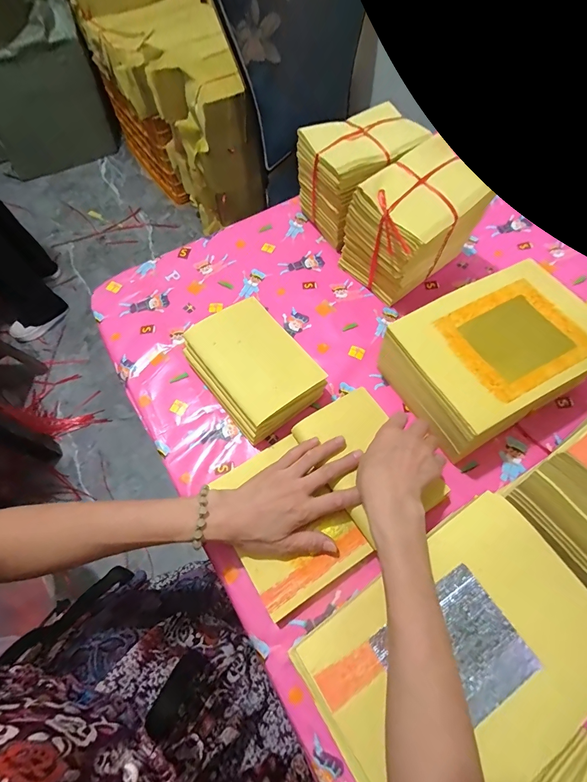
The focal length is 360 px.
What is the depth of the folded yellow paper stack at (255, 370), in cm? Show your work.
Edge pixels: (215, 313), (295, 416)
True size ≈ 17.3 cm
Apparent size = √((295 − 215)² + (416 − 313)²) = 130 px
Distance from the camera = focal length × true size / apparent size = 360 × 17.3 / 130 = 47.9 cm
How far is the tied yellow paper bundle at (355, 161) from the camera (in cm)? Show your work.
Edge pixels: (389, 102), (302, 212)
True size ≈ 22.7 cm
Apparent size = √((389 − 302)² + (212 − 102)²) = 140 px
Distance from the camera = focal length × true size / apparent size = 360 × 22.7 / 140 = 58.4 cm
